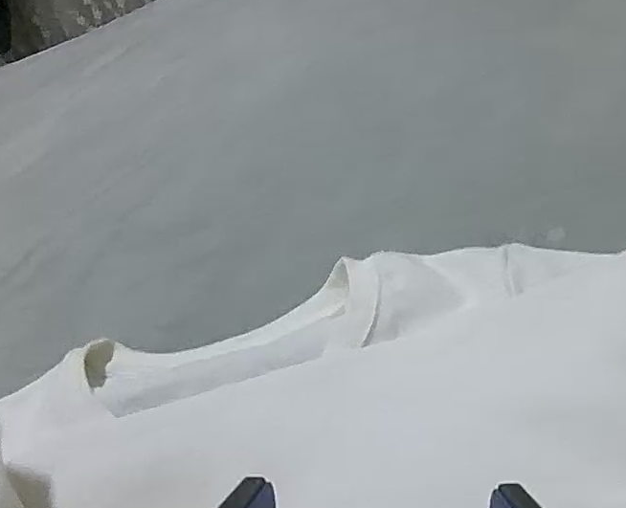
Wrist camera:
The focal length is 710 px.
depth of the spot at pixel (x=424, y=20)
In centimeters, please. around 59.2 centimeters
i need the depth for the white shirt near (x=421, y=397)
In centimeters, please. around 23.8 centimeters
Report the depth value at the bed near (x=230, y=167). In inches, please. around 19.1 inches
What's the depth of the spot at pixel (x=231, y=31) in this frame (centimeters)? around 84.9 centimeters
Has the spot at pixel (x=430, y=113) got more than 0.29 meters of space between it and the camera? yes
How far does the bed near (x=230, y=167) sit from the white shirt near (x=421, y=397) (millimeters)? around 285 millimeters
